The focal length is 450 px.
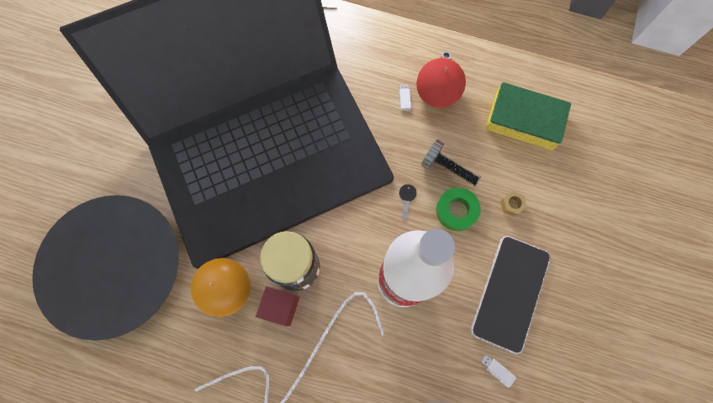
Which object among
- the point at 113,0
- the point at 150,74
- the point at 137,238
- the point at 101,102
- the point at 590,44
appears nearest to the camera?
the point at 150,74

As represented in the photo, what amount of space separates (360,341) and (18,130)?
2.135ft

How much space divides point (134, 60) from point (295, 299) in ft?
1.309

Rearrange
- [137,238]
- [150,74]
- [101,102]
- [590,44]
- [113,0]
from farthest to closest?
[590,44] > [113,0] > [101,102] > [137,238] > [150,74]

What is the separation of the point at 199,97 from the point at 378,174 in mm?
302

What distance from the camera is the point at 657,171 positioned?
720 mm

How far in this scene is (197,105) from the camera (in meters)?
0.707

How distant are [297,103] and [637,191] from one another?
561 millimetres

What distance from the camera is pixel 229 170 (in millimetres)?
707

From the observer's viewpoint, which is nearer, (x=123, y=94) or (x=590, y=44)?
(x=123, y=94)

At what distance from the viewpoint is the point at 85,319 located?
25.51 inches

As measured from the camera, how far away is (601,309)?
66.2cm

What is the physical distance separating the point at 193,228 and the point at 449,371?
0.430 metres

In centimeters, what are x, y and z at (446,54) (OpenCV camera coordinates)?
(15.5, -25.2, 77.5)

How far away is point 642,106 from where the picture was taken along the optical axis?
75.1cm

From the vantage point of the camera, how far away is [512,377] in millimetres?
628

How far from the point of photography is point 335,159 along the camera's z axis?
2.341ft

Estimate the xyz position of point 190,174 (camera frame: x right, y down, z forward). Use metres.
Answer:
(-0.260, -0.043, 0.706)

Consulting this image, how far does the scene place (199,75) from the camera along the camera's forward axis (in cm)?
67.3

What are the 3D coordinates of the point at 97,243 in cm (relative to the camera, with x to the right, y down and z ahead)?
(-39.3, 6.5, 68.5)

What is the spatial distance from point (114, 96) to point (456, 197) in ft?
1.714
